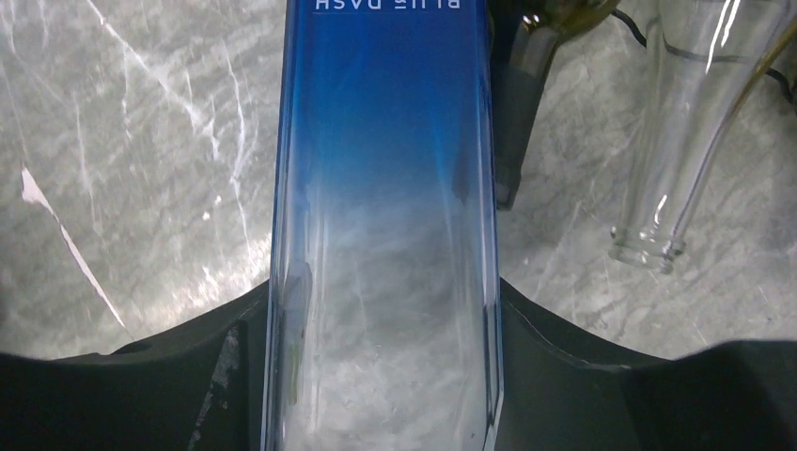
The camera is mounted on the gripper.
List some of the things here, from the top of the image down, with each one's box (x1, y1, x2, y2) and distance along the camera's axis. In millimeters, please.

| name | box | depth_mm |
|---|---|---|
| clear glass bottle | [609, 0, 797, 273] | 185 |
| clear glass bottle | [263, 0, 503, 451] | 102 |

